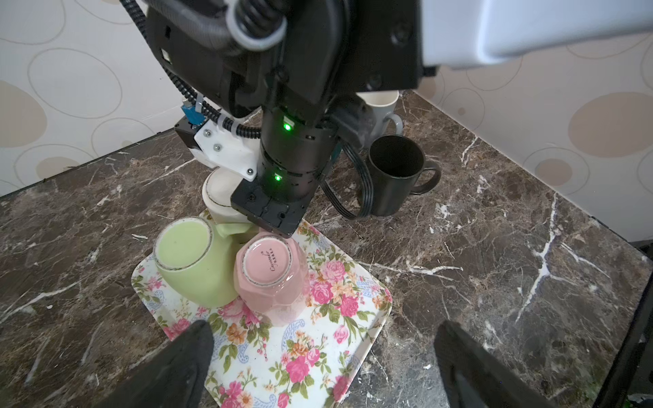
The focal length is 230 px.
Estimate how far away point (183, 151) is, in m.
0.435
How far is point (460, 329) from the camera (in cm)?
8.4
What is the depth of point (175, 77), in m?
0.188
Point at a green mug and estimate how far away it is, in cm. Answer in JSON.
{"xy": [196, 247], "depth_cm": 23.0}
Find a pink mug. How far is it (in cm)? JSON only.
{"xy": [270, 268], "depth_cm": 21.7}
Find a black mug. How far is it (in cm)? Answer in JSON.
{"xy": [398, 162], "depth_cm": 36.4}
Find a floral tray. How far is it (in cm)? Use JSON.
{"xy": [296, 364], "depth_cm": 27.1}
